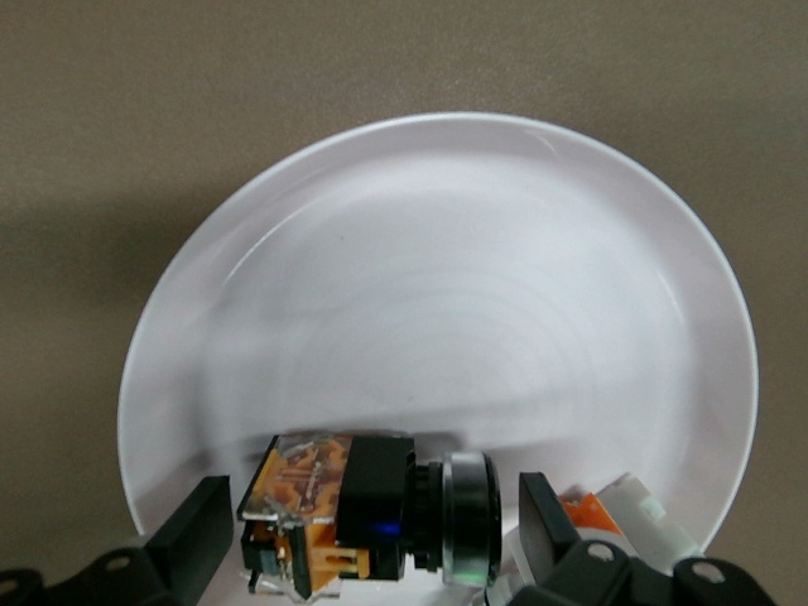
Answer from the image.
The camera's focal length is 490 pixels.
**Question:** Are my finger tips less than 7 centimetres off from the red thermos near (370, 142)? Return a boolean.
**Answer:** Not found.

